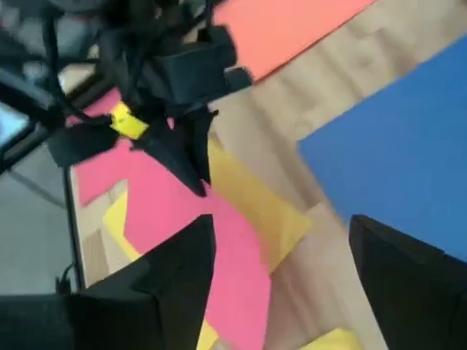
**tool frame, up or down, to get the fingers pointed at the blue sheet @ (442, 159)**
It's down.

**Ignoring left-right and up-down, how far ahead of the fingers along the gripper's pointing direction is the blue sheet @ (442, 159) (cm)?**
The blue sheet @ (442, 159) is 26.8 cm ahead.

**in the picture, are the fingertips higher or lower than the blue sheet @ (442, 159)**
In the picture, the fingertips appear lower than the blue sheet @ (442, 159).

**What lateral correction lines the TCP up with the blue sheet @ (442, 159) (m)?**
About 0.208 m right.

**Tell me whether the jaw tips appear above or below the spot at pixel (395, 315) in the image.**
The jaw tips appear above the spot at pixel (395, 315) in the image.

